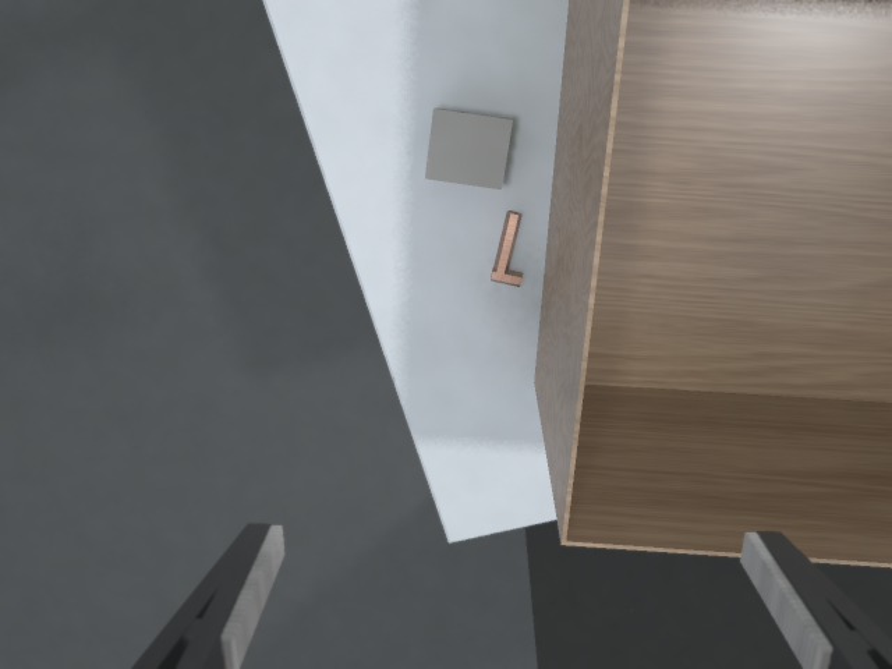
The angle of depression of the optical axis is 71°.
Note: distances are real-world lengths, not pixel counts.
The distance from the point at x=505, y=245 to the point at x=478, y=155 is 0.053 meters.
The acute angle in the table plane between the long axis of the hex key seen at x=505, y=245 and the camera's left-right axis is 78°.
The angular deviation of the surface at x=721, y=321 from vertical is 90°.
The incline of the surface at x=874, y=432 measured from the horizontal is 90°.
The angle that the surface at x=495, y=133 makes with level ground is 0°.
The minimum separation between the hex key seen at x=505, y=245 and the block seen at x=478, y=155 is 0.014 meters.
